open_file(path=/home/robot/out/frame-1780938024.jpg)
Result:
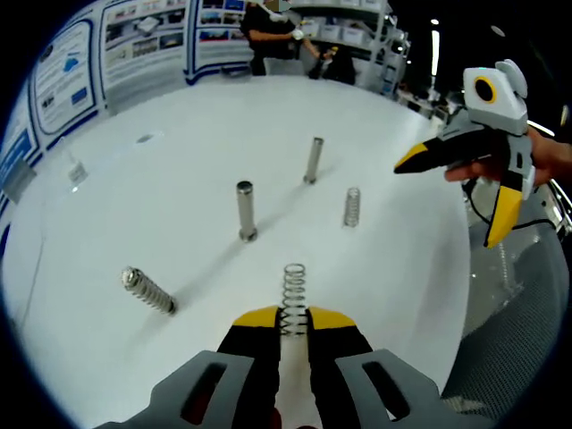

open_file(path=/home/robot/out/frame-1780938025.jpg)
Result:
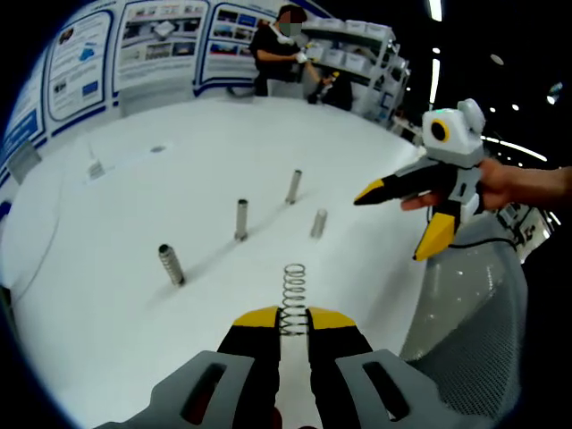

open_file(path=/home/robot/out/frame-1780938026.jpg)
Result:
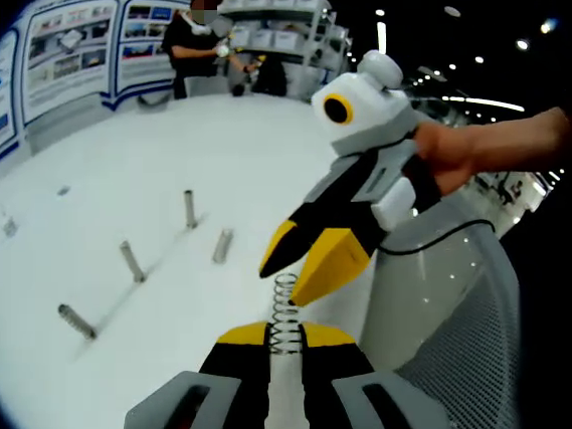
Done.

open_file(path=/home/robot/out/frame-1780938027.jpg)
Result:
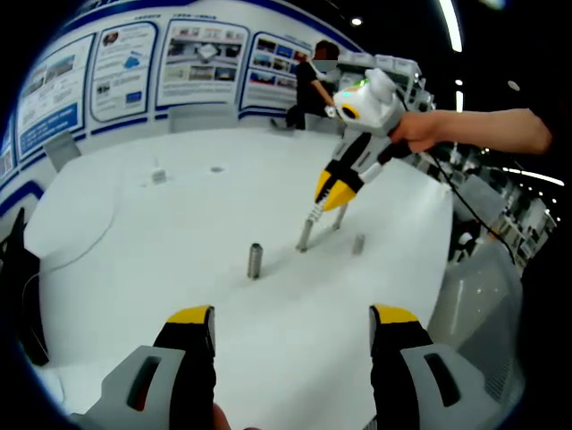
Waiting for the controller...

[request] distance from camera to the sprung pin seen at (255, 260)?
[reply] 8.8 inches
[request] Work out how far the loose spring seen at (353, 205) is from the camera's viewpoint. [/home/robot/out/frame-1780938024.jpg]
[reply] 8.0 inches
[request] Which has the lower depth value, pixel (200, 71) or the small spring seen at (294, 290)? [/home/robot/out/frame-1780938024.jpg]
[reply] the small spring seen at (294, 290)
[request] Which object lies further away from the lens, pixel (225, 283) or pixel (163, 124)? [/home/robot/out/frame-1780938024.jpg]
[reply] pixel (163, 124)
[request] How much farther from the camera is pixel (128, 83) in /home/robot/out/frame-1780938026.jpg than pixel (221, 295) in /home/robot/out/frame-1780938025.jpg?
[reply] 48.1 inches
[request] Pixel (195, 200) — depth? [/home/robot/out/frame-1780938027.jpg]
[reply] 14.3 inches
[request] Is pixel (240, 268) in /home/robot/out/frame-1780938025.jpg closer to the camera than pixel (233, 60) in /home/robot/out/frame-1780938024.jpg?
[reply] yes
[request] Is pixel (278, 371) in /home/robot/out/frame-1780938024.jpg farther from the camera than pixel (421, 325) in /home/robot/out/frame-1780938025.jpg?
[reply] no
